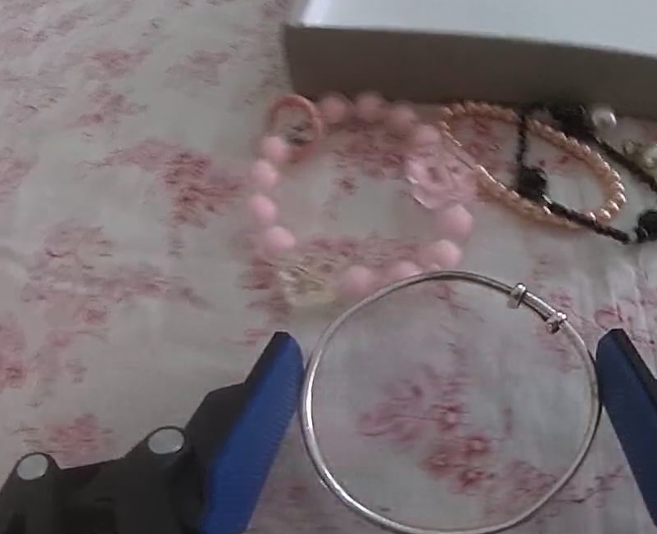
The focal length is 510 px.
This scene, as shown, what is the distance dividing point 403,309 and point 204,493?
0.08m

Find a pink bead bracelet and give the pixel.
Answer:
(355,205)

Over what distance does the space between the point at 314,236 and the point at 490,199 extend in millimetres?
59

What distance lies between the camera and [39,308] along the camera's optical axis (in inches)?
6.08

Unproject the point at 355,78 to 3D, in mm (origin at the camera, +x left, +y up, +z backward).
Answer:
(-8, 69, -177)

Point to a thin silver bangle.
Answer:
[450, 405]

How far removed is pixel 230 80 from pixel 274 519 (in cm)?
16.9

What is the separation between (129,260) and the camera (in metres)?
0.16

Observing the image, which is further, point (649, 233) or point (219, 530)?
point (649, 233)

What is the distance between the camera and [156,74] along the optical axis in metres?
0.21

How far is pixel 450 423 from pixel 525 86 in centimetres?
12.2

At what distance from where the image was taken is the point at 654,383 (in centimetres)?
8.0

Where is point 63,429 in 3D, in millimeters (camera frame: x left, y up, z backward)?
(83, -50, -132)

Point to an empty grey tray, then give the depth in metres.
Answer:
(536, 61), 0.155 metres

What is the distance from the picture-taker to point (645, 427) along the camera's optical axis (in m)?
0.08

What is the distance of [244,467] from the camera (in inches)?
3.38

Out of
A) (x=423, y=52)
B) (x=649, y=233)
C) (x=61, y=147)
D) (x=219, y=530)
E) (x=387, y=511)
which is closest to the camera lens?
(x=219, y=530)

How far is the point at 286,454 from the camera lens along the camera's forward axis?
124 mm

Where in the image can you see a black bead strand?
(560, 180)

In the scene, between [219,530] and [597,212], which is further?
[597,212]

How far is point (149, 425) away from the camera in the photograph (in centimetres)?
13.1
